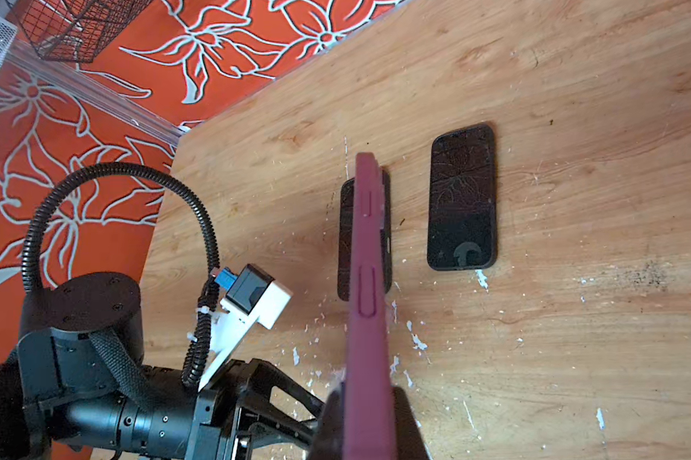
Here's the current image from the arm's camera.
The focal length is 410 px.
If the camera rolled a half turn around its lens axis, which side of the image would the black phone be on, right or left?
Answer: Left
If one arm comes in from the left edge of the photo and another from the right, which arm is farther from the black phone, right or left?
Answer: Left
